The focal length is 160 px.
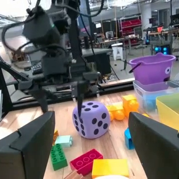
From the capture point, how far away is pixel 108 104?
638 millimetres

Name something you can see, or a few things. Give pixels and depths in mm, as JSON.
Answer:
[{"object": "purple die", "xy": [91, 119], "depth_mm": 411}]

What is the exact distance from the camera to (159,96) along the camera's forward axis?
18.19 inches

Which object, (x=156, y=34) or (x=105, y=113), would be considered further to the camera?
(x=156, y=34)

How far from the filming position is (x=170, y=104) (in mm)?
471

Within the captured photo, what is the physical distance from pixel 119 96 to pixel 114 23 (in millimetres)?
4356

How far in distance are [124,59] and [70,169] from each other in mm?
4399

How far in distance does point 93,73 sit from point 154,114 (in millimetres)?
263

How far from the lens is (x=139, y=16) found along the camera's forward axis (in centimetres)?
471.7

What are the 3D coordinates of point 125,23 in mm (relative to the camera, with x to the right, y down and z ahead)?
(1024, -1863, 4675)

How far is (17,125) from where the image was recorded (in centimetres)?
57.4

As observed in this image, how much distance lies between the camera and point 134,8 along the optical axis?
4.644 meters

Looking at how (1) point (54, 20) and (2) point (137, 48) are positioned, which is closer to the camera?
(1) point (54, 20)

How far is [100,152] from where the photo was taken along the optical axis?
385 millimetres

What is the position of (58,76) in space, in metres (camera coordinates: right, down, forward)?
(-0.069, -0.029, 0.353)

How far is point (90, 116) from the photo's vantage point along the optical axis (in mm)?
411

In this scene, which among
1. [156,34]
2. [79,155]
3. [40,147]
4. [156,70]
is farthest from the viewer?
[156,34]

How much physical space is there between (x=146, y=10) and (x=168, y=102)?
499.9 centimetres
